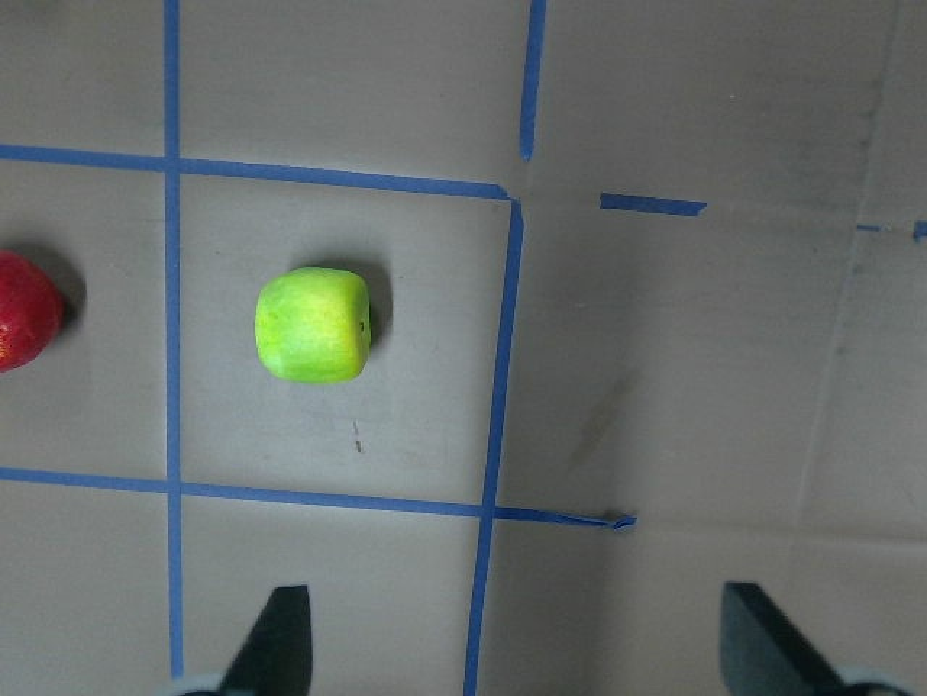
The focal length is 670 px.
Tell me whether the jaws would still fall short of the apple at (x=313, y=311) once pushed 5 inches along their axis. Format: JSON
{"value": true}
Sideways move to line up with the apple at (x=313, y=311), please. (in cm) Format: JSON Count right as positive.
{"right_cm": -10.8}
